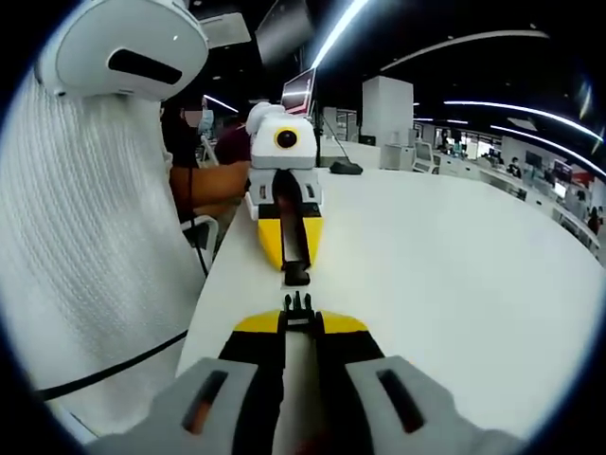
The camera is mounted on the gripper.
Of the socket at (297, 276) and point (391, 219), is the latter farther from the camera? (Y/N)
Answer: Y
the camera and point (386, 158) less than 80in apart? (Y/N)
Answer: N
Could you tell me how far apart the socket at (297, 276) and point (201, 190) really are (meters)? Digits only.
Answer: 0.271
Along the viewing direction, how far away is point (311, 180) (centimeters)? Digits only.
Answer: 23.9
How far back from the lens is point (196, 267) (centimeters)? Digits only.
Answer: 22.6
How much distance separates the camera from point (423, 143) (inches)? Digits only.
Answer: 103.0
